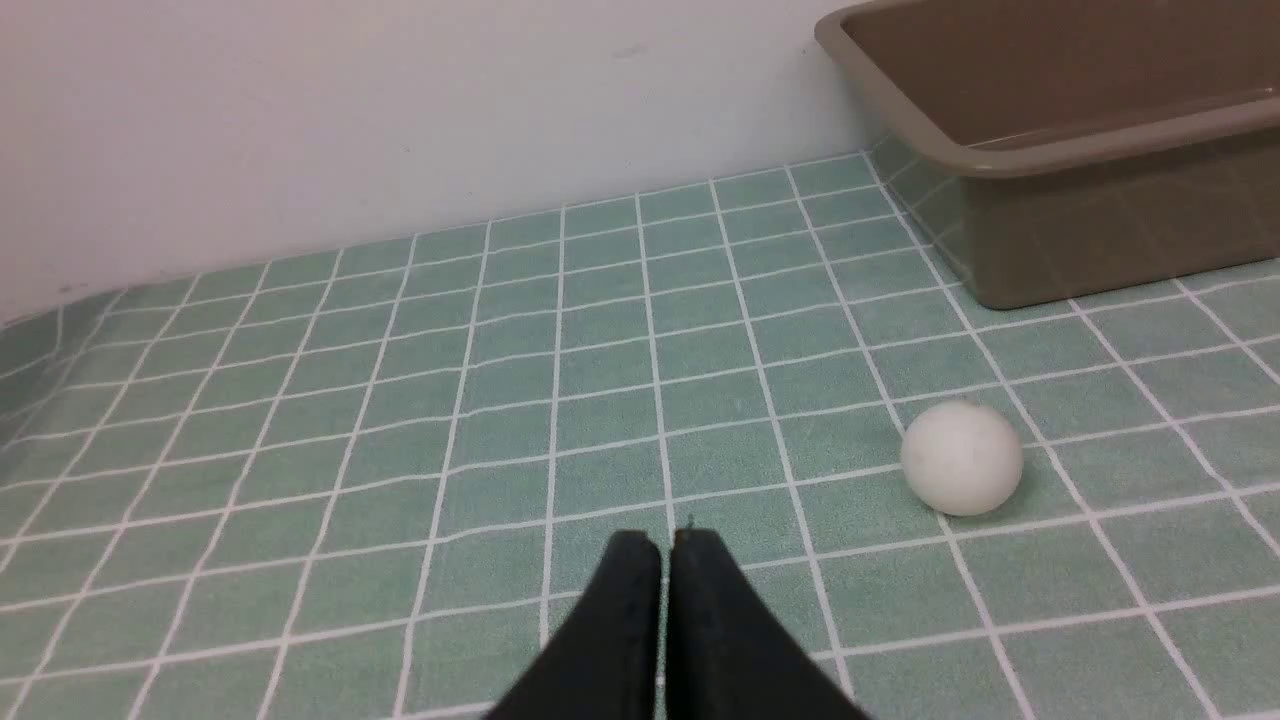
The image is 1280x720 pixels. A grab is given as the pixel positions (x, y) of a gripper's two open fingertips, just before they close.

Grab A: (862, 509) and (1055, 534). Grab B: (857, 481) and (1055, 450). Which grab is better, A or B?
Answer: B

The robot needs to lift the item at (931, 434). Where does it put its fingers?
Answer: [[870, 468], [1053, 487]]

